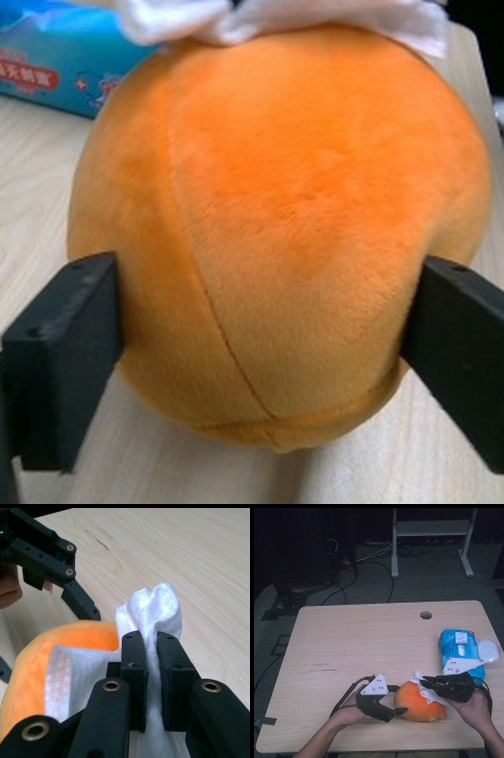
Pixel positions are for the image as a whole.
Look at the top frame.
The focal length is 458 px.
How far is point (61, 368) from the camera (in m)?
0.065
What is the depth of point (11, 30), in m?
0.239
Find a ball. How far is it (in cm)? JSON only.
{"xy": [279, 210], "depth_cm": 7.8}
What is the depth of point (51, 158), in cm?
24.5
